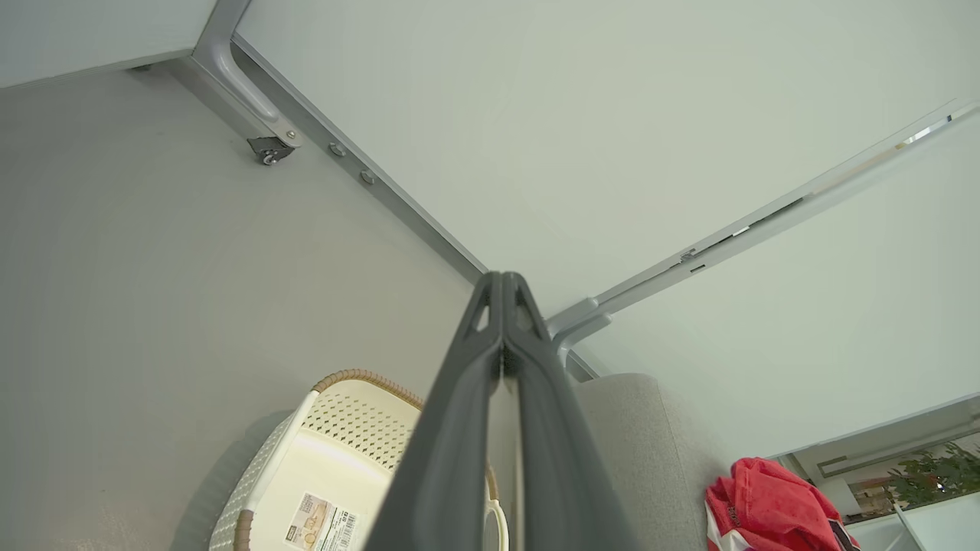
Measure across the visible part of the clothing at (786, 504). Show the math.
Physical size ≈ 17.4 cm
Opposite edges: (705, 504), (831, 504)
Size in pixels = 831 - 705 = 126 px
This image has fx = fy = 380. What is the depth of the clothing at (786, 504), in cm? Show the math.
Distance = focal length * physical size / size in pixels = 380 * 17.4 / 126 = 52.5 cm
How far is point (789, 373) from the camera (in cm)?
103.6
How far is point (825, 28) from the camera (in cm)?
56.5
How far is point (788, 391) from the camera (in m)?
1.078
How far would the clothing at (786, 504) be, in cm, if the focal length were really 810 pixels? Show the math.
Distance = focal length * physical size / size in pixels = 810 * 17.4 / 126 = 111.9 cm
